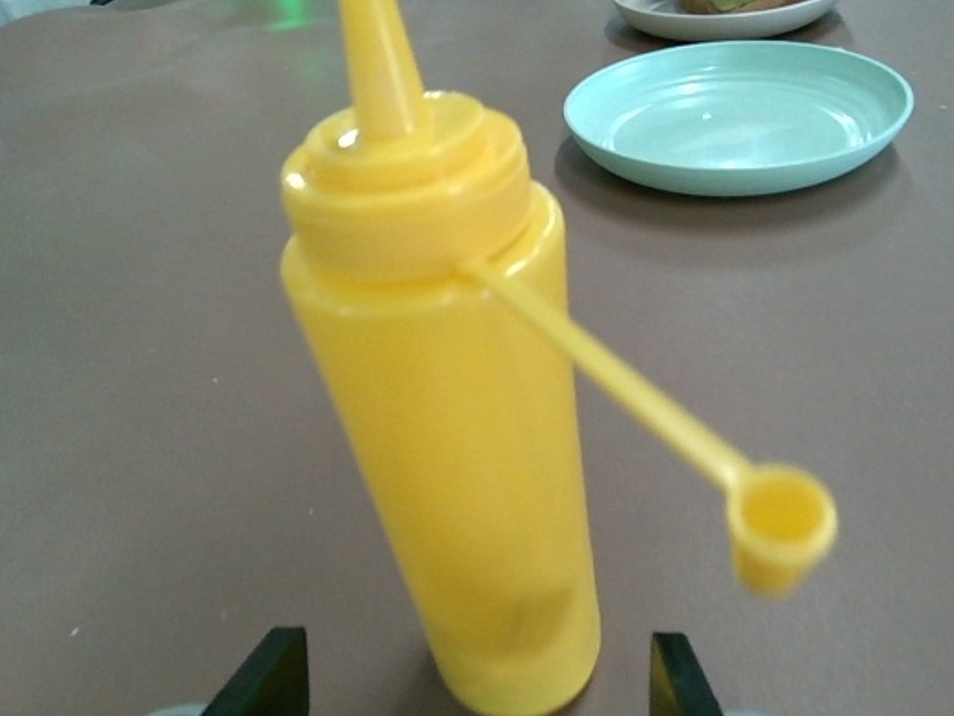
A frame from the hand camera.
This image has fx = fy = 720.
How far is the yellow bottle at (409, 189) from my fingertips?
4.4 inches.
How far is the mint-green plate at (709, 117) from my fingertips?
15.5 inches.
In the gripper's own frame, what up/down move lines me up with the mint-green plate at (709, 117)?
8.0 inches up.
